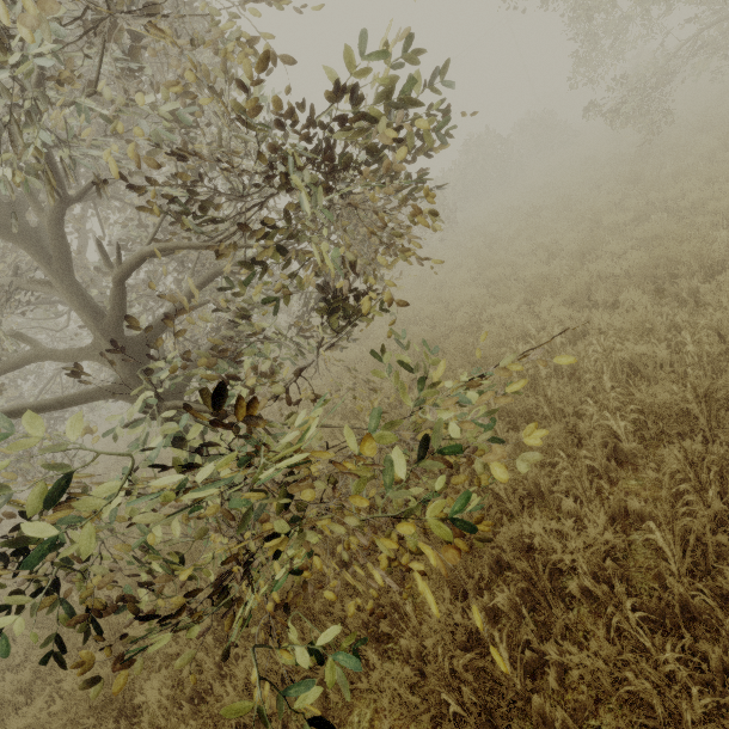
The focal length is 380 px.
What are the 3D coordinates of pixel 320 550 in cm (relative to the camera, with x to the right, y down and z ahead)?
(-26, 112, 232)

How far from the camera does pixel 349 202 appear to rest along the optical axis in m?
3.09

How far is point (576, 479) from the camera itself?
11.9ft

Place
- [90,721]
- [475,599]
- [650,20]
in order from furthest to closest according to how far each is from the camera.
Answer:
1. [650,20]
2. [90,721]
3. [475,599]

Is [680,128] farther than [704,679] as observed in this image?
Yes

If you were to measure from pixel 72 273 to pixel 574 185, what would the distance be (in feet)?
47.3

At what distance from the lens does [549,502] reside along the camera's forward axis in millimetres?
4035

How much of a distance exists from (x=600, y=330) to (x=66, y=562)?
6811 millimetres

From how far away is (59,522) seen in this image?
166cm

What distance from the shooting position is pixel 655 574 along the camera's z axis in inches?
119

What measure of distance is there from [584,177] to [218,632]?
17.1 meters

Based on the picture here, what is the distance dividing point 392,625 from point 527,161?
1076 inches

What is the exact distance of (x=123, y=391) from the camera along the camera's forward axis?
211 inches

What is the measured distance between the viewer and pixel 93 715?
4161 mm

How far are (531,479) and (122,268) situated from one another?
5012 millimetres

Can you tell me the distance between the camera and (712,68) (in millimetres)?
19184

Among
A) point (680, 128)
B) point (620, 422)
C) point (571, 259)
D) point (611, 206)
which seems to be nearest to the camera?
point (620, 422)

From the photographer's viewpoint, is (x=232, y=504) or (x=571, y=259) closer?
(x=232, y=504)

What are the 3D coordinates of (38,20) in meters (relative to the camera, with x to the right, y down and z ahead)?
(-1.32, -1.39, 1.53)

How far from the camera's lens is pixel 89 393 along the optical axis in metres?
5.07

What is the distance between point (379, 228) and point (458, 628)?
3284mm

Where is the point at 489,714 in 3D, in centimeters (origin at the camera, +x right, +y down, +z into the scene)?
(87, 243, 269)

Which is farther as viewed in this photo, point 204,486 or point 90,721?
point 90,721
